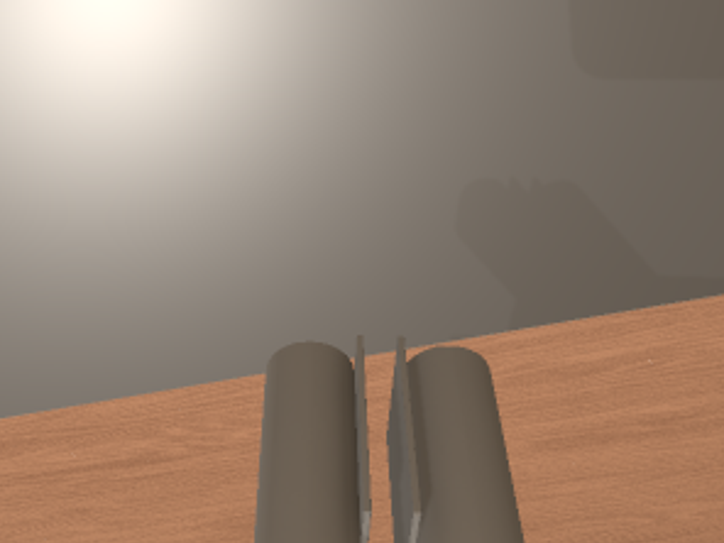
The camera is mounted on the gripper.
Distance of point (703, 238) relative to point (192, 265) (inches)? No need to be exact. 5
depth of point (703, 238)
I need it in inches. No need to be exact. 10
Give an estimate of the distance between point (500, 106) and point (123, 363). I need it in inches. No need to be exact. 5
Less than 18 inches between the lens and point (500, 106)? yes
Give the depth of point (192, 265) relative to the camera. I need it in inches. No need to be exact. 10
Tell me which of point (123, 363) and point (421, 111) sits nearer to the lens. point (421, 111)
